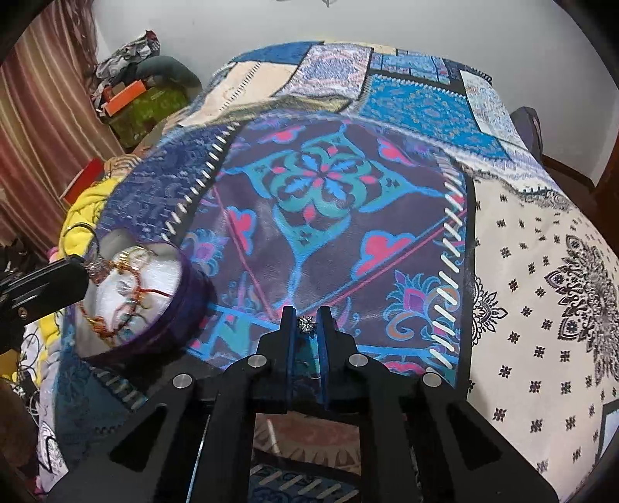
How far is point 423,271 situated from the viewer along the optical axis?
12.5cm

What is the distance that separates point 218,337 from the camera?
5.02 inches

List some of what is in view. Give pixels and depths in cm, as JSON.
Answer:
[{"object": "small sparkly silver stud", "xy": [306, 324], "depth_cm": 12.6}, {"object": "patchwork bedspread", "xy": [329, 194], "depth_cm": 14.8}]

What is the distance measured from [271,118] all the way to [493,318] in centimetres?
24.8

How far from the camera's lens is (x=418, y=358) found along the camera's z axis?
0.326 ft

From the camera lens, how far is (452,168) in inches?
5.77

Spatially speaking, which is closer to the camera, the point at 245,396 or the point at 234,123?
the point at 245,396

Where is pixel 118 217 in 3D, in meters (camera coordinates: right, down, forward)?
(-0.194, -0.041, 0.197)

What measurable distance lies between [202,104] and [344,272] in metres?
0.514

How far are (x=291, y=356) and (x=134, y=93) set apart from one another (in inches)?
65.76

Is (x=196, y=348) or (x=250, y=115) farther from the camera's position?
(x=250, y=115)

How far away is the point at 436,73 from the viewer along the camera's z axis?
0.367 m

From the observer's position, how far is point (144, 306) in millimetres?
117

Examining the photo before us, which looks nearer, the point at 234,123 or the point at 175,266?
the point at 175,266

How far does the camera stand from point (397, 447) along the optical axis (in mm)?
42

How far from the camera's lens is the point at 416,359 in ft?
0.326

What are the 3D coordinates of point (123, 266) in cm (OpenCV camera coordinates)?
(-12.8, 0.8, 13.7)

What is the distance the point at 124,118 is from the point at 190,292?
66.74 inches
